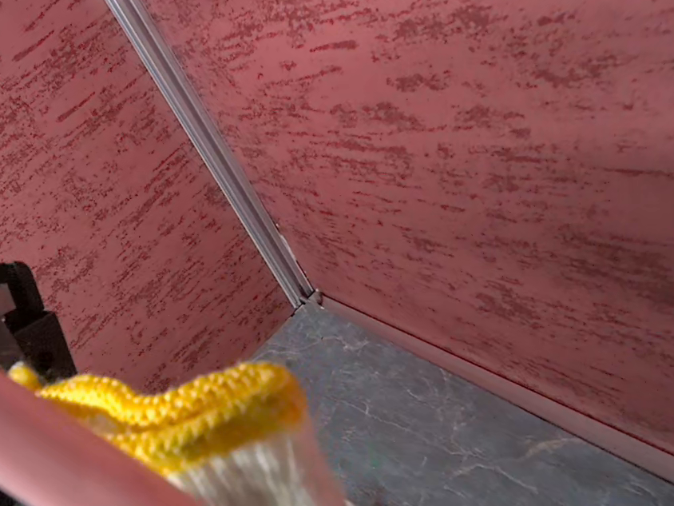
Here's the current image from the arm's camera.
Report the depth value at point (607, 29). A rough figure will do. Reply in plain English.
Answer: From the viewpoint of this photo, point (607, 29) is 13 inches away.
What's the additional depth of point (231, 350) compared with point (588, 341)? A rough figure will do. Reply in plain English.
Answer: Taking point (588, 341) as the reference, point (231, 350) is farther away by 16 inches.
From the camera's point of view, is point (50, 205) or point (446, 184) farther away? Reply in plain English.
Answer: Ranking point (446, 184) and point (50, 205) by depth, the farther comes out as point (50, 205).
